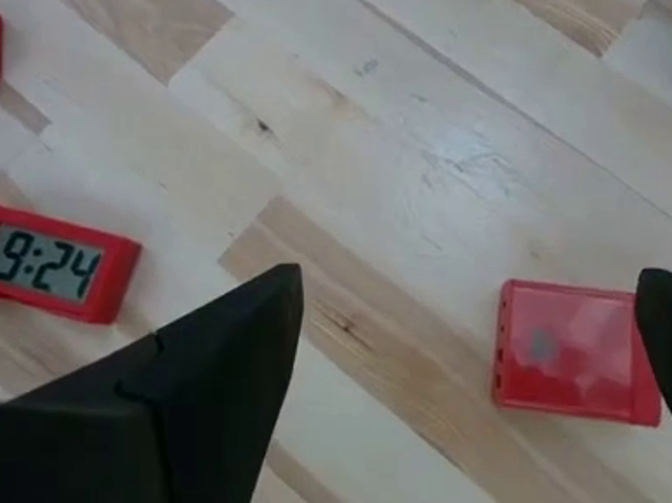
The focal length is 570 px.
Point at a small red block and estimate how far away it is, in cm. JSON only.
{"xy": [575, 370], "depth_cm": 19.6}
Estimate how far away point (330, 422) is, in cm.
21.6
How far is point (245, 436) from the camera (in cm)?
8.1
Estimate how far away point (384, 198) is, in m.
0.24
